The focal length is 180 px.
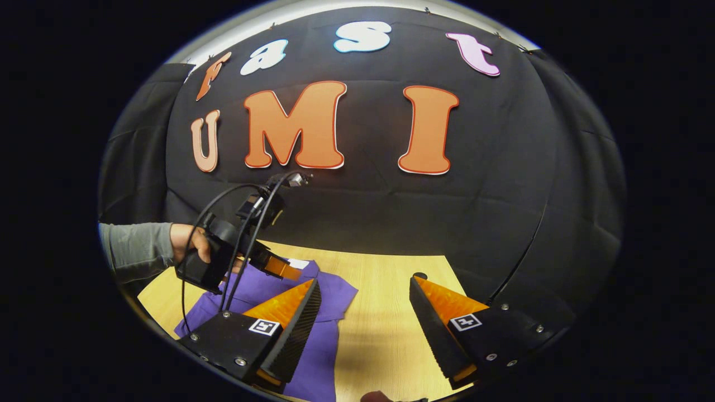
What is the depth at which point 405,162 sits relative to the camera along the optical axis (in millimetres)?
477

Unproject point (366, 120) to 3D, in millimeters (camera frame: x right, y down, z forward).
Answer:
(16, -256, 424)

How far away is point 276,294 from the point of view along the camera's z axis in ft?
1.38

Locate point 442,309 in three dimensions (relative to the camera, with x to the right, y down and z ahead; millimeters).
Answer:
(53, 75, 89)

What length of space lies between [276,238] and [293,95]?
63.1cm

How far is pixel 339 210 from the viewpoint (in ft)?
1.95

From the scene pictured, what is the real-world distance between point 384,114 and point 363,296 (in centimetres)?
58.0

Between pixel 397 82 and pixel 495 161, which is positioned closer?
pixel 397 82

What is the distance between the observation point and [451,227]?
0.59 m

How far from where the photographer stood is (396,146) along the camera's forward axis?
455mm

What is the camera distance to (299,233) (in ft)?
2.23

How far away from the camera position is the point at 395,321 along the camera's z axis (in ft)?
1.21

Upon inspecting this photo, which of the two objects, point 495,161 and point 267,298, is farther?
point 495,161

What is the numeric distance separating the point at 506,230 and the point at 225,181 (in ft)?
3.84

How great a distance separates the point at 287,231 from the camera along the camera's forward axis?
682mm

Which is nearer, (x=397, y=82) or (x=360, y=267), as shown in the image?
(x=397, y=82)

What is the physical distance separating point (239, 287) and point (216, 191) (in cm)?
48.3
